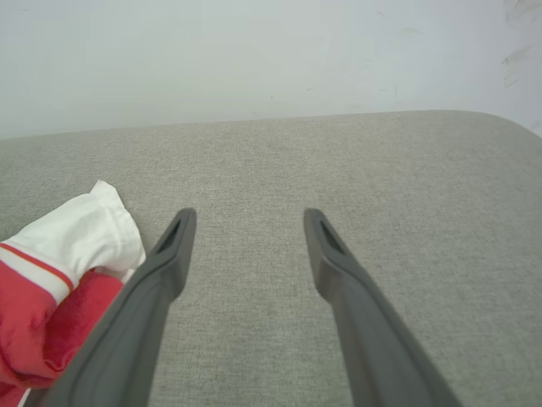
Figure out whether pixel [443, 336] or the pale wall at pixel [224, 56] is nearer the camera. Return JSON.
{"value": "pixel [443, 336]"}

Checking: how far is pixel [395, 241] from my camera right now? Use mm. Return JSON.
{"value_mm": 211}

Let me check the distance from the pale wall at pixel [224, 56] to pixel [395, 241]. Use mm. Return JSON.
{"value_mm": 428}

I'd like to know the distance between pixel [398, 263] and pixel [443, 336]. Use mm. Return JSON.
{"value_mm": 50}

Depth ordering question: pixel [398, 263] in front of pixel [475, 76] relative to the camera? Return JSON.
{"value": true}

